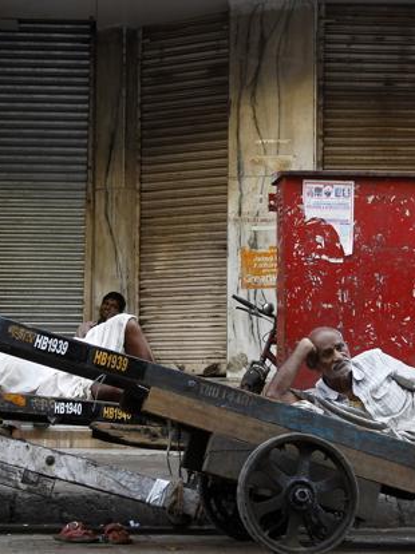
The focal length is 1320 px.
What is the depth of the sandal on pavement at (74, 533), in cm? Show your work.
Edge pixels: (55, 536), (98, 537)
Real size ≈ 22.3 cm
Size in pixels = √((98 − 55)² + (537 − 536)²) = 43 px
Depth = focal length × real size / size in pixels = 1320 × 22.3 / 43 = 684.6 cm
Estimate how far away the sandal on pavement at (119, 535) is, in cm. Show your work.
Edge pixels: (101, 533), (130, 533)
Real size ≈ 15.0 cm
Size in pixels = 130 − 101 = 29 px
Depth = focal length × real size / size in pixels = 1320 × 15.0 / 29 = 682.8 cm
